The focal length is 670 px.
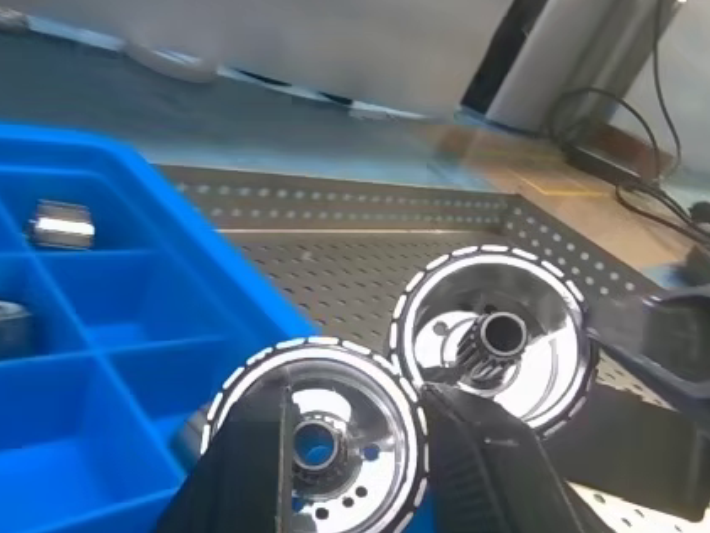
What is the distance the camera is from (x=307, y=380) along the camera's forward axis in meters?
0.114

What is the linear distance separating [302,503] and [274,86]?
679 mm

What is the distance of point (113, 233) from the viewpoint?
0.270 metres

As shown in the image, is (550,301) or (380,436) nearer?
(380,436)

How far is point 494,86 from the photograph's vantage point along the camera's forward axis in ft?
3.553

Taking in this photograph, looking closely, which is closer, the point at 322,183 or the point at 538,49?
the point at 322,183

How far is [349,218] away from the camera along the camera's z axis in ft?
1.534

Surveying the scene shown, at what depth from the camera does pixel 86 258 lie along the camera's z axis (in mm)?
235

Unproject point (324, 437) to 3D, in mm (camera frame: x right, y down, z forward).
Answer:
(-5, 29, 111)

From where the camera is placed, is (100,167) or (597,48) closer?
(100,167)

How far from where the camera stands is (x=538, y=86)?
1105 millimetres

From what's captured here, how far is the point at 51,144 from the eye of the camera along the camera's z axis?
264 mm

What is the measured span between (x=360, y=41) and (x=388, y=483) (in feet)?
2.371

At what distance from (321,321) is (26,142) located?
16.7cm

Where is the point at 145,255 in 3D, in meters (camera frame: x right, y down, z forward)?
(-0.081, -0.004, 0.253)

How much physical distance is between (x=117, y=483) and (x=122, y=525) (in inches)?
1.37

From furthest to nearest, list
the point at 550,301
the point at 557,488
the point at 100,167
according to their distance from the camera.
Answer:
the point at 100,167
the point at 550,301
the point at 557,488

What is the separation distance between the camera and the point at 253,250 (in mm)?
388

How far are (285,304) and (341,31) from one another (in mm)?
583

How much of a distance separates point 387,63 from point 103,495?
0.710m

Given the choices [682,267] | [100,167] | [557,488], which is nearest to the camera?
[557,488]

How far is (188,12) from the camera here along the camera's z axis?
24.74 inches

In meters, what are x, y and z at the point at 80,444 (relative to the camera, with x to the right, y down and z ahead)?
(-0.086, 0.056, 0.196)
